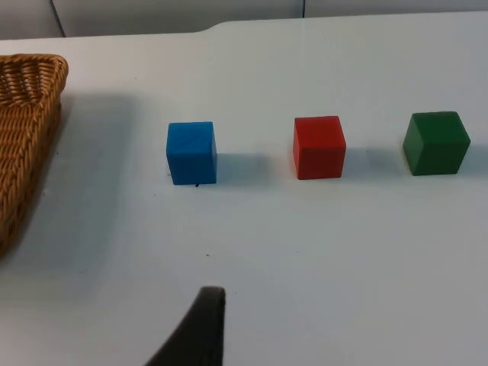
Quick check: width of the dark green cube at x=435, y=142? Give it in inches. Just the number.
2.9
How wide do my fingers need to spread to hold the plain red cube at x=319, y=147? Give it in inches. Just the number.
2.3
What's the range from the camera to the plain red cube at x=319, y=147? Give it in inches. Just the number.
19.3
